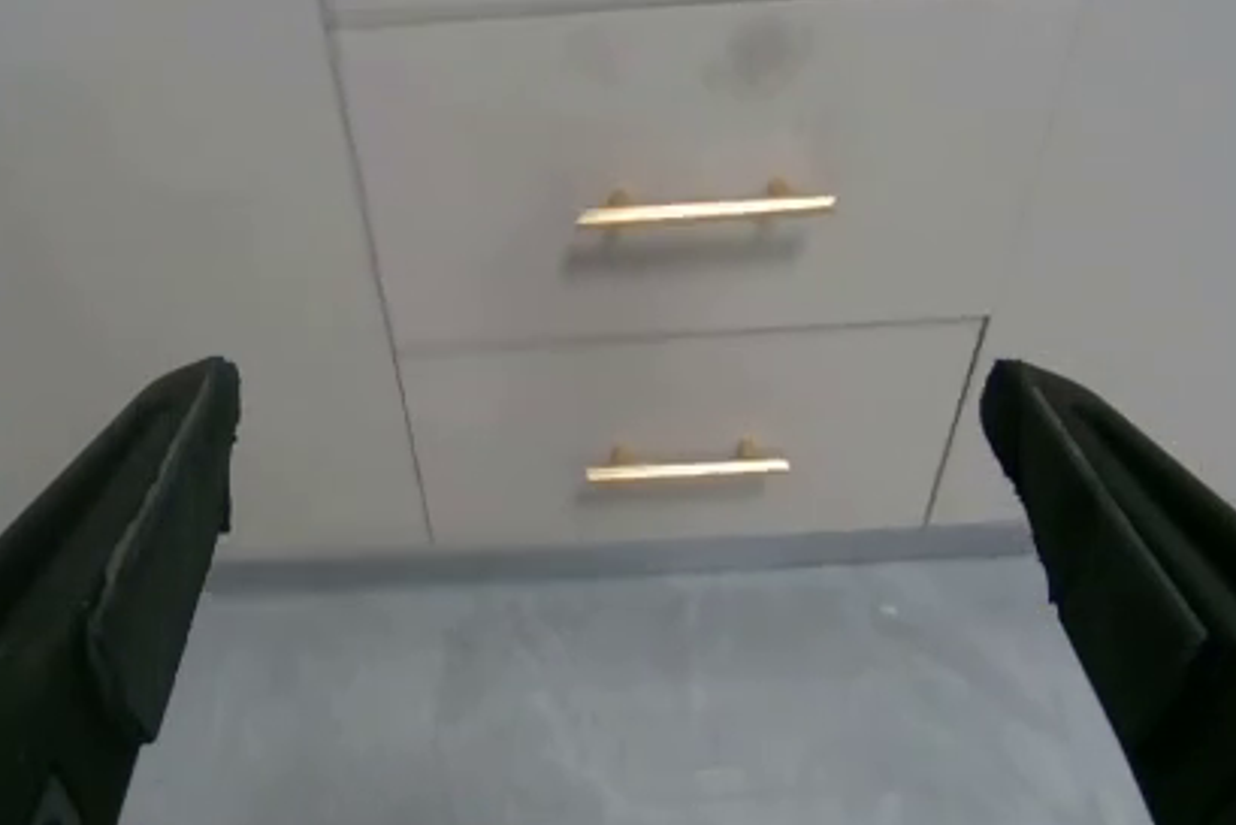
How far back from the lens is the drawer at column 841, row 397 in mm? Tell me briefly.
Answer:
The depth of the drawer at column 841, row 397 is 733 millimeters.
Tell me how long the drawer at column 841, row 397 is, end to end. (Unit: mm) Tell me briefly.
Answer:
The estimated length of the drawer at column 841, row 397 is 406 millimeters.
